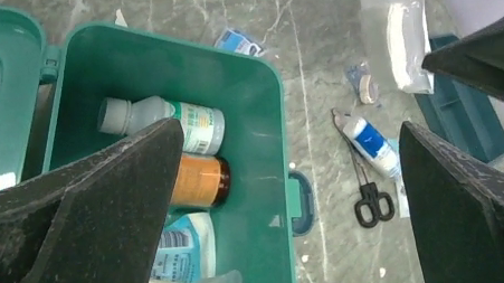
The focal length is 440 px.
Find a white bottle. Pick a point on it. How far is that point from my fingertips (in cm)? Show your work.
Where the fingertips would meet: pixel (309, 133), depth ~ 14.9 cm
White bottle: pixel (372, 147), depth ~ 51.5 cm
Ahead = object depth - fingertip depth = 51.5 - 14.9 = 36.6 cm
Right of the fingertips ~ 7.7 cm
Down from the fingertips ~ 6.3 cm
Distance = sqrt(ahead**2 + right**2 + down**2) = sqrt(36.6**2 + 7.7**2 + 6.3**2) = 37.9 cm
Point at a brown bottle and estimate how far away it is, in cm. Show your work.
Pixel: (201, 187)
Edge pixels: (199, 206), (203, 156)
Size in the image = sqrt((203 - 199)**2 + (206 - 156)**2) = 50 px
True size ~ 4.1 cm
Distance from the camera = focal length * true size / size in the image = 440 * 4.1 / 50 = 36.1 cm
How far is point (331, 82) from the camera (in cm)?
56.0
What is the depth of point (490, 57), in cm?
34.2
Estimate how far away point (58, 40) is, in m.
0.380
